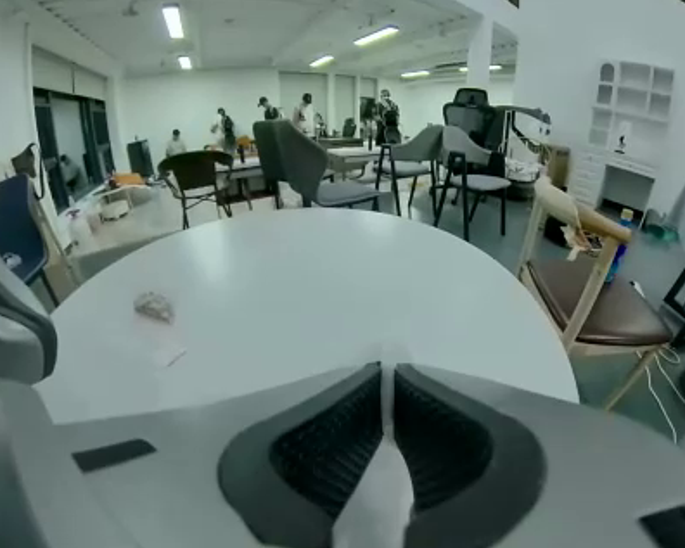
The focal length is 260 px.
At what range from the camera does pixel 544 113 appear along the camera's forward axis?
2.349 meters

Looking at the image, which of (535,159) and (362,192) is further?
(535,159)

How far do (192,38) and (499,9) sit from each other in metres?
5.041

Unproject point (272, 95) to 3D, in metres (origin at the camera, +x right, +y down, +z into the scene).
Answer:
(-1.726, -3.936, 5.086)

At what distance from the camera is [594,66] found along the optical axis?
169.0cm

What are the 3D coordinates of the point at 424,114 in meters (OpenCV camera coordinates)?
(1.794, -3.614, 5.037)

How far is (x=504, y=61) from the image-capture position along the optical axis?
395.5cm

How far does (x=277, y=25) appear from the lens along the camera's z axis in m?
3.275

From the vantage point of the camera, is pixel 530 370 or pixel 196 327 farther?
pixel 196 327

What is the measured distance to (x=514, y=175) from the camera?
7.302 ft

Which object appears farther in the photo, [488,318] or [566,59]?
[566,59]

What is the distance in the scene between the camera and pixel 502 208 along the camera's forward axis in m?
1.741

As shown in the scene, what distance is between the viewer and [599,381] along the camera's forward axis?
0.714 m

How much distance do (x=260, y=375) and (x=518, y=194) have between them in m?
3.286

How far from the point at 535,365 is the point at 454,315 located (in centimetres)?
7.9

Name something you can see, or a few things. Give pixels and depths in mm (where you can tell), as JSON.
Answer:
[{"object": "wooden chair", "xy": [599, 291]}, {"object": "tiny white scrap", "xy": [168, 356], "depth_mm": 195}]

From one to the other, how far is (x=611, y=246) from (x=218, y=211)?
2.829 meters

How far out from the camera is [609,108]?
1.748 metres
